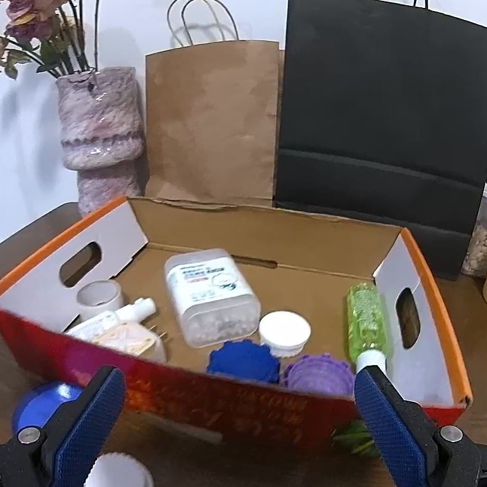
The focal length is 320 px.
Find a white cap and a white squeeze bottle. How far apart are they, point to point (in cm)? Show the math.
White cap: at (283, 331), depth ≈ 24.8 cm
White squeeze bottle: at (124, 315), depth ≈ 25.0 cm
Offset across the image ≈ 12.9 cm
Depth offset = 25.0 − 24.8 = 0.2 cm
Distance = √(offset across the image² + depth offset²) = √(12.9² + 0.2²) = 12.9 cm
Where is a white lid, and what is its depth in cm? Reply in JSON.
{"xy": [118, 485], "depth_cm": 14.0}
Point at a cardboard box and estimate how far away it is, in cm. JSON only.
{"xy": [225, 395], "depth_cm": 15.4}
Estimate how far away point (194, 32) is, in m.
0.374
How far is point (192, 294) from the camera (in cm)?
24.5
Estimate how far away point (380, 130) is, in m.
0.299
